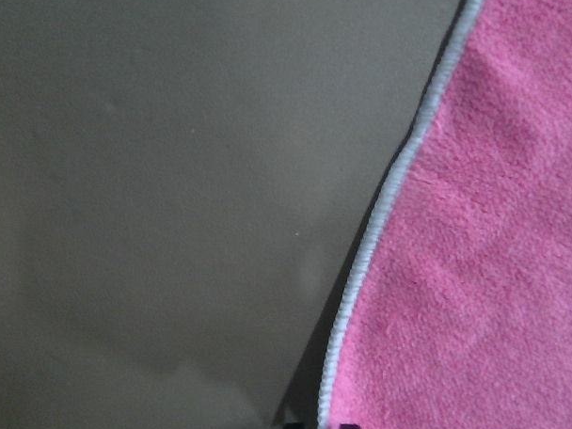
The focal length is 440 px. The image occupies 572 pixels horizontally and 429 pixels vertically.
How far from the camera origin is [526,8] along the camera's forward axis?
0.526 ft

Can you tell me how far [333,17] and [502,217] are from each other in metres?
0.10

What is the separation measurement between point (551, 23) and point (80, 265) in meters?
0.20

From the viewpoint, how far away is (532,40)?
162 mm

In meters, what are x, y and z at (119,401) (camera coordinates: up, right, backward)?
(-0.072, -0.064, -0.169)

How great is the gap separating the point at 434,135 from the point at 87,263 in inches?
5.46

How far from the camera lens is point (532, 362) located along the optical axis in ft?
0.56

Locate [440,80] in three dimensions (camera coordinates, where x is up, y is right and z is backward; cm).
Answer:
(5.0, 5.8, -16.3)

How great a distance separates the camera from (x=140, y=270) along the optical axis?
0.17 metres

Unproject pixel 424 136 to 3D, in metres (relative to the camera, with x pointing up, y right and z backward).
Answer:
(0.029, 0.052, -0.164)

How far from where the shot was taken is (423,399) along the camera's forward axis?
0.17 metres

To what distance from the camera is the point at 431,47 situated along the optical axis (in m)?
0.16

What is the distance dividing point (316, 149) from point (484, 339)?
0.10 m

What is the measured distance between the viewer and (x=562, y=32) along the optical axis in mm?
161

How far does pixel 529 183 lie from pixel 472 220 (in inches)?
1.01

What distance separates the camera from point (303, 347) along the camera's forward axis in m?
0.17

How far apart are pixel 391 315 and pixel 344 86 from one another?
0.293 ft

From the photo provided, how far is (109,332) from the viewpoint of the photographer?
167mm
